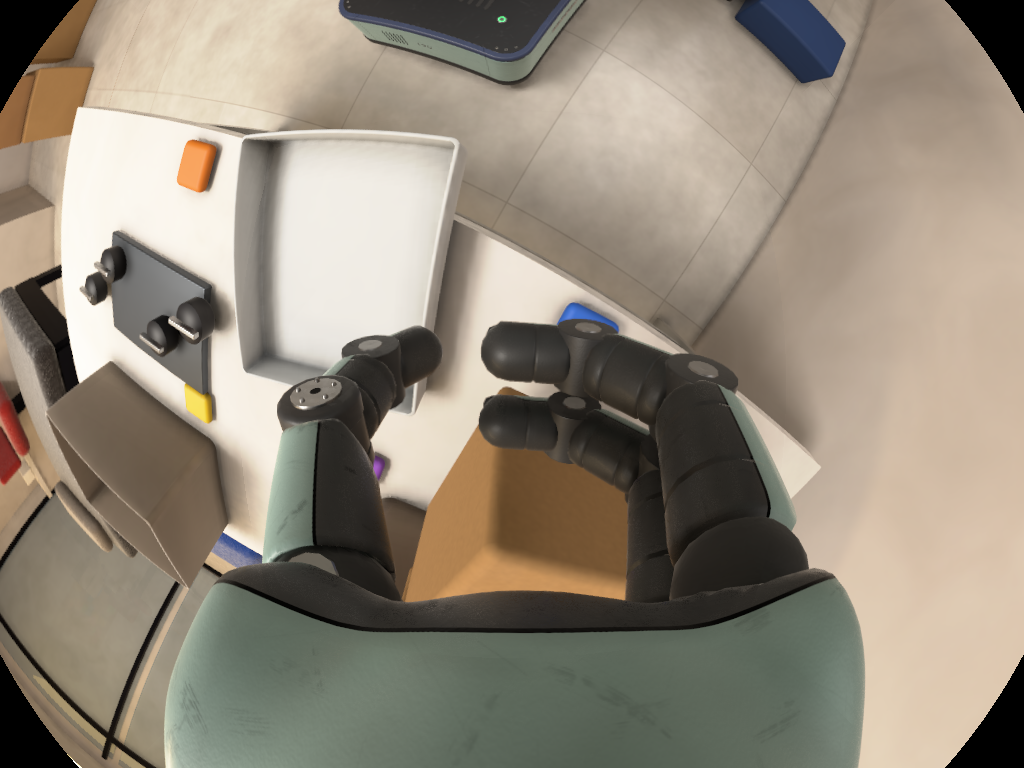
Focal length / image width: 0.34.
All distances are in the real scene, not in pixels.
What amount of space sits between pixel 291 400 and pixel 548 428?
8.7 centimetres

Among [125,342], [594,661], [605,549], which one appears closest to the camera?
[594,661]

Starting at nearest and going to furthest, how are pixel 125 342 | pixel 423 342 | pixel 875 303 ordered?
pixel 423 342 < pixel 125 342 < pixel 875 303

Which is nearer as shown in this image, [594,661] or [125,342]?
[594,661]

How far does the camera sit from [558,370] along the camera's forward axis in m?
0.113

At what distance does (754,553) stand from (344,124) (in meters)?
1.257

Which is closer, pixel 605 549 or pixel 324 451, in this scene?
pixel 324 451

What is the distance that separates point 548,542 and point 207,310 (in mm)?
448

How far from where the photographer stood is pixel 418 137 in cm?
21.5

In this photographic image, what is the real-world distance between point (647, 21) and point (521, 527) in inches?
52.45

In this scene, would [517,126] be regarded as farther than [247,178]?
Yes

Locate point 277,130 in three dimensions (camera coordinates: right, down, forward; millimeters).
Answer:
(-795, -860, 770)

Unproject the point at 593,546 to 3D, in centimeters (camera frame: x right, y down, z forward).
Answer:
(4.6, 9.1, 17.8)

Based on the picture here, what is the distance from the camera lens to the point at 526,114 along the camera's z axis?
2.616 feet

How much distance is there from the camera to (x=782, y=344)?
747 millimetres

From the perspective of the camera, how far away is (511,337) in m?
0.112

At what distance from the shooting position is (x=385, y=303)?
0.329 m

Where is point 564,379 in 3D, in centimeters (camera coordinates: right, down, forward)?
(1.8, -0.2, 11.6)

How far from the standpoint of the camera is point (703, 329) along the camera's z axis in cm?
111.2

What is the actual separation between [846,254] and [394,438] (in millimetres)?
1134

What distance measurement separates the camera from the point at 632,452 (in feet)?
0.356

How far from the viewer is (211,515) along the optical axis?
1.558 feet

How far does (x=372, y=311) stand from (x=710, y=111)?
1.173 meters
